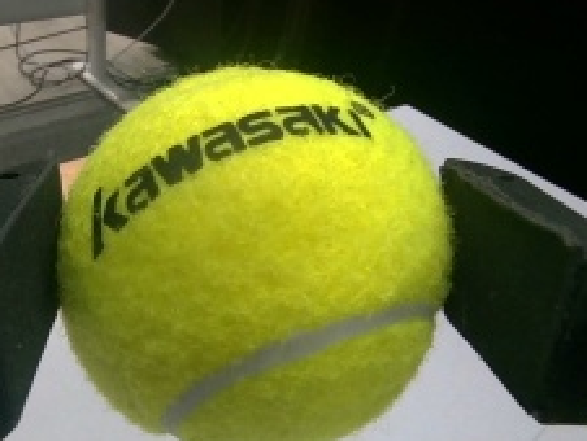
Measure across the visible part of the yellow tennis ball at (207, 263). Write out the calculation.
Actual size ≈ 5.5 cm
Endpoints: (61, 263), (450, 263)
Apparent size = 450 - 61 = 389 px
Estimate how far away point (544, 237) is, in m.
0.076
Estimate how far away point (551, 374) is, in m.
0.076
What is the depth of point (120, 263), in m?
0.070
